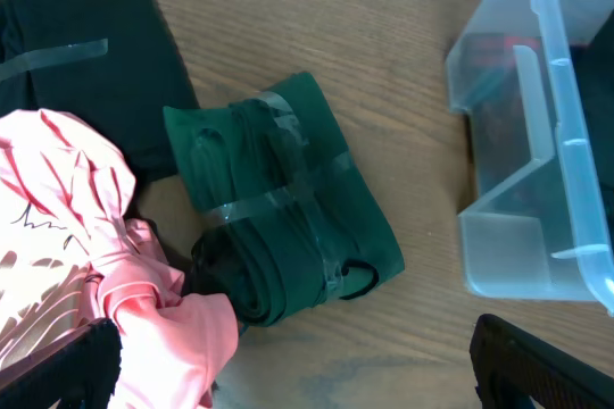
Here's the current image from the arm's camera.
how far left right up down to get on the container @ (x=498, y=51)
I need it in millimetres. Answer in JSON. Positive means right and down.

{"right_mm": 160, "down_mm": -55}

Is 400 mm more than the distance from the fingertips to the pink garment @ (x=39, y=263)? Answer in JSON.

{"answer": true}

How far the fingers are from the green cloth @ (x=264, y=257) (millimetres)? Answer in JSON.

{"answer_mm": 137}

